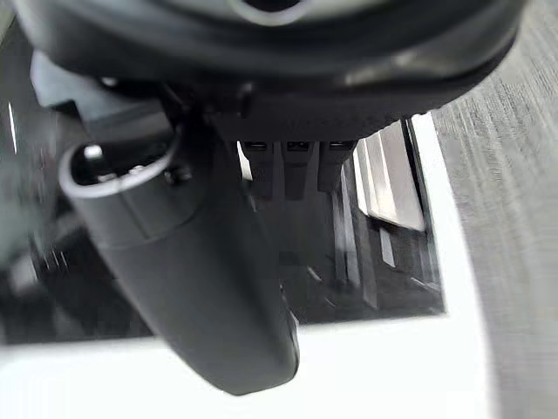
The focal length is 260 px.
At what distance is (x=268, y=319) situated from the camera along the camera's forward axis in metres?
0.074

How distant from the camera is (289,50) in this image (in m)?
0.042

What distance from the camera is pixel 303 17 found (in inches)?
1.52

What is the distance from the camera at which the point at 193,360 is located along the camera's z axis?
7.4 centimetres

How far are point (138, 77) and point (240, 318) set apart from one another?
57mm

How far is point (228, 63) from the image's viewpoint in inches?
1.68

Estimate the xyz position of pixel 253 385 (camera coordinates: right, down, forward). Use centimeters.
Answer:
(-1.0, 5.8, 8.9)

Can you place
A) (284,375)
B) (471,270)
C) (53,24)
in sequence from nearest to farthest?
(53,24)
(284,375)
(471,270)

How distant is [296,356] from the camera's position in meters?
0.097

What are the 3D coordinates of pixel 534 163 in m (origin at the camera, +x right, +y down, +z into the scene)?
(0.470, -0.092, 0.483)

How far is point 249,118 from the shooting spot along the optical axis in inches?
2.49

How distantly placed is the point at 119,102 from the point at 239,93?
0.021 meters

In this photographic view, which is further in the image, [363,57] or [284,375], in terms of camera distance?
[284,375]

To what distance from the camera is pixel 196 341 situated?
69 millimetres

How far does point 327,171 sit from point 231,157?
0.259 feet

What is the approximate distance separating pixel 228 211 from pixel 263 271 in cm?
2.2

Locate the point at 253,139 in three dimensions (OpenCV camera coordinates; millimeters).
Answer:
(-9, -22, 79)

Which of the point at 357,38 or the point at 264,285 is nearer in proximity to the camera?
the point at 357,38

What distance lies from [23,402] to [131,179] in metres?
0.177

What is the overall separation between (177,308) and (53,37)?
0.054m

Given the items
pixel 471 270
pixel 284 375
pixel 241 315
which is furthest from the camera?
pixel 471 270

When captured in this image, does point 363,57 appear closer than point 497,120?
Yes

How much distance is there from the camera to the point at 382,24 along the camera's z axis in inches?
1.55
